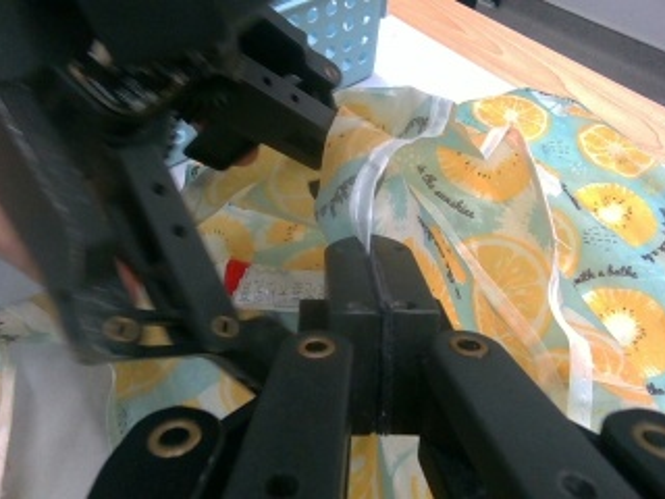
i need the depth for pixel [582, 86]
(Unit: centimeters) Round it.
39
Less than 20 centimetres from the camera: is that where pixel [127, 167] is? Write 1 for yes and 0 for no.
1
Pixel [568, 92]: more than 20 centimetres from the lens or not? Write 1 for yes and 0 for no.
1
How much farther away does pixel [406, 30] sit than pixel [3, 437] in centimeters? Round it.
23
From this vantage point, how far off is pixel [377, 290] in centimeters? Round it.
9
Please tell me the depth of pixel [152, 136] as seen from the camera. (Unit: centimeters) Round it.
11
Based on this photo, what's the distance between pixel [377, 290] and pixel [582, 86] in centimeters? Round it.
39
